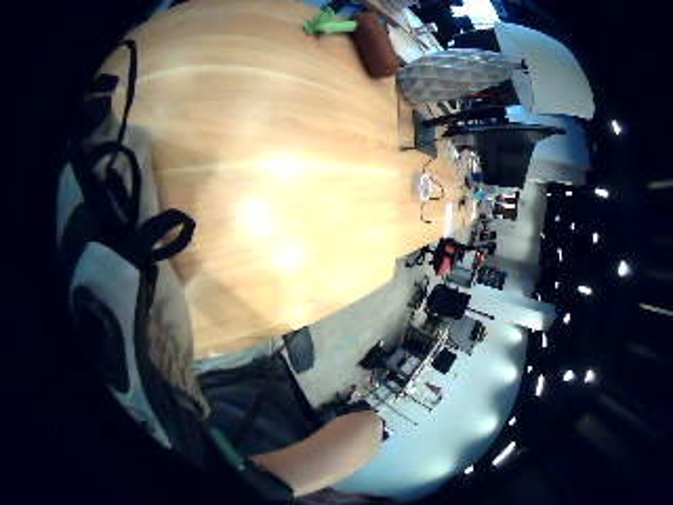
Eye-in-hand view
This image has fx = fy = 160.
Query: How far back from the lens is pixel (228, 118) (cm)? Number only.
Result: 19.0
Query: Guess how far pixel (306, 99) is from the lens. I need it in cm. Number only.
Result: 26.9
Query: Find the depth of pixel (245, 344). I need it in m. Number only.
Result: 0.233
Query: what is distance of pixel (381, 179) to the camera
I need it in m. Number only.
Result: 0.431
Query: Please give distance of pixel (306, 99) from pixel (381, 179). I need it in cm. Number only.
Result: 27.5
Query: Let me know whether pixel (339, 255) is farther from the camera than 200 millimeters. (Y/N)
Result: Y
